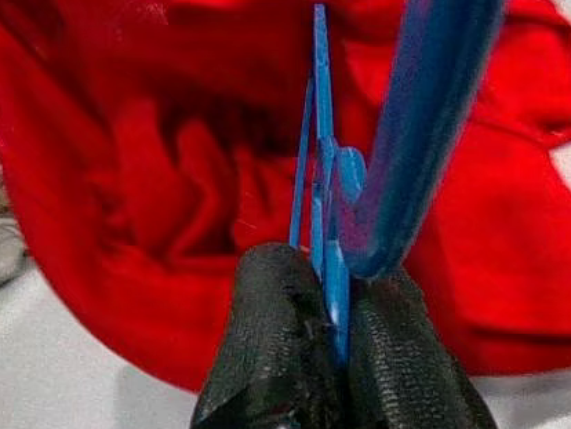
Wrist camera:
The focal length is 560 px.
Going by depth from the camera, is pixel column 495, row 242 the nearer one relative to pixel column 505, row 42? Format: JSON

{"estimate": true}

How much distance separates the camera from pixel column 511, row 269? Report lengths in cm. Format: JSON

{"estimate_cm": 19.7}

I want to know how far pixel column 53, row 17 is from the camera. Report lengths in cm. Format: JSON

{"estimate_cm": 21.0}

What's the distance from my viewpoint to pixel column 19, row 25? Report lengths in cm. Format: JSON

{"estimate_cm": 20.9}

Give the 3D distance separating pixel column 511, row 269 and pixel column 53, row 17. Report lengths in cm. Format: JSON

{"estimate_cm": 19.1}

I want to know how far pixel column 357, row 373 is from the camera. Report lengths in cm. Format: JSON

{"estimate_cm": 6.6}

Pixel column 237, row 111 — depth? Report lengths in cm. Format: JSON

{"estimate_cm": 24.3}

